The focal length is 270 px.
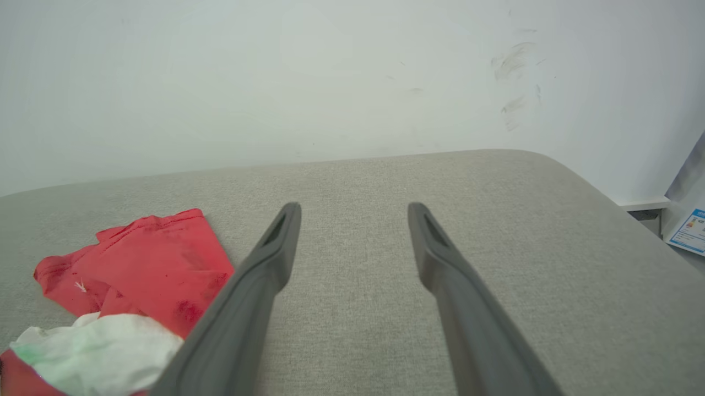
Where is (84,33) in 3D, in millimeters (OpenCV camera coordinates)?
(-513, -307, 485)

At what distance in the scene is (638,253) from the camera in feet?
0.807

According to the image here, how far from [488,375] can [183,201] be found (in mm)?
415

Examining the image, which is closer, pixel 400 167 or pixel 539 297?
pixel 539 297

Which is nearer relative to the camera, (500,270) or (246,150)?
(500,270)

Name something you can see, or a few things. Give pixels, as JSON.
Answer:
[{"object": "printed sheet", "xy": [689, 230]}, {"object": "garment", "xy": [148, 259]}]

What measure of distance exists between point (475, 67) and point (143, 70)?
65.9 cm

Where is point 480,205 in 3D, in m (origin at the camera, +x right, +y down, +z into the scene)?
(0.152, 0.014, 0.318)

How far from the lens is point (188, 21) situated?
480mm

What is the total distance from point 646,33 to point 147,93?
101.0cm

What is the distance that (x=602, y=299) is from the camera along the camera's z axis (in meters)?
0.210

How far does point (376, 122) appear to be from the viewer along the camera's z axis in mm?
586

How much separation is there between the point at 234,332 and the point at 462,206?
0.988ft

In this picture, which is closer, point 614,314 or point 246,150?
point 614,314

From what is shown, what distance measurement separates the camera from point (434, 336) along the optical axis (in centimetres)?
19.7

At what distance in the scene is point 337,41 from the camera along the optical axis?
0.502 m

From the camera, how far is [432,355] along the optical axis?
187mm

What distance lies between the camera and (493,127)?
0.591 m
